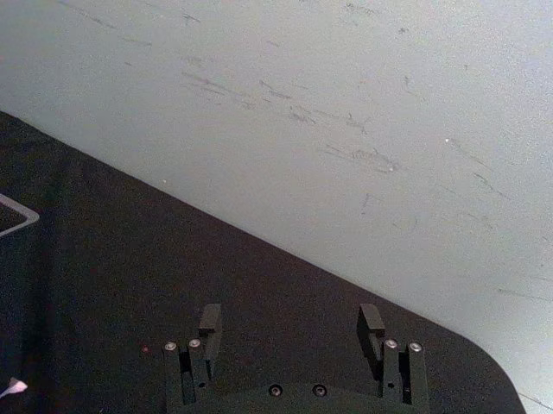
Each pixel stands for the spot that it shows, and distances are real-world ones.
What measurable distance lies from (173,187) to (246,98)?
16.4 cm

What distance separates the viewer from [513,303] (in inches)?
15.78

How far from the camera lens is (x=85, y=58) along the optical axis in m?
0.44

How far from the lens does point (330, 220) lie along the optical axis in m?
0.43

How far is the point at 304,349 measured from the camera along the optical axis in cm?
32.3

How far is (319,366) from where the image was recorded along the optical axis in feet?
1.02

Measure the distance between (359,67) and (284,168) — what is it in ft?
0.46

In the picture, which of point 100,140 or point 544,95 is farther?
point 100,140

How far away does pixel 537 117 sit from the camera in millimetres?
328

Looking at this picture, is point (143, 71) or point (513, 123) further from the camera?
point (143, 71)

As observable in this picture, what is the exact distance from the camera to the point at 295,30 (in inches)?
14.18

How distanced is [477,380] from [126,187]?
47.9 centimetres

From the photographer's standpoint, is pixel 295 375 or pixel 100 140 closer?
pixel 295 375

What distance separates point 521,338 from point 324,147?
1.109 ft

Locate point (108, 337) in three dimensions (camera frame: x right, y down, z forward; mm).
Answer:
(-130, 102, 265)

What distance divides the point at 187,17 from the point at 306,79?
0.506ft

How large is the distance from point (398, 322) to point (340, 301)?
0.08m

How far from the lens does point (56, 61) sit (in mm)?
453

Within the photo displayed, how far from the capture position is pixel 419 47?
1.098 ft

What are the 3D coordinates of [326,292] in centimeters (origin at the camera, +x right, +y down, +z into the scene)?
(6.2, 10.2, 40.4)

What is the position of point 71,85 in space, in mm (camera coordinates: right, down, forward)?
(-277, -166, 460)
